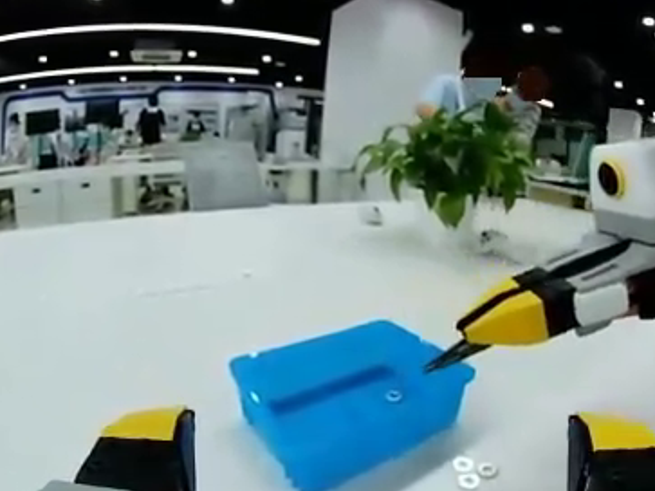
Prompt: Work out how far the blue container at (349, 405) is from the camera's viewpoint. No need to be exact.
Response: 32 cm.

Prompt: Please report the distance between the lens and pixel (168, 92). No need to be exact.
Response: 480 cm.

Prompt: Quick sanity check: pixel (73, 213) more than 530 cm out from the camera?
Response: No.

Prompt: Say how far pixel (168, 92) is from the blue container at (349, 405). No need to be exact.
Response: 554 cm.

Prompt: How far does pixel (156, 64) lie from the point of view of this shot? No need to be exact.
Response: 466 cm.

Prompt: Estimate how far from the lens pixel (343, 161) is. No need to be exact.
Response: 341 cm.

Prompt: Which one is closer to the lens, pixel (509, 432) or pixel (237, 305), in this image?
Response: Pixel (509, 432).

Prompt: Distance of pixel (237, 305) relative to pixel (73, 213)? No need to be exact.
Response: 235 cm.

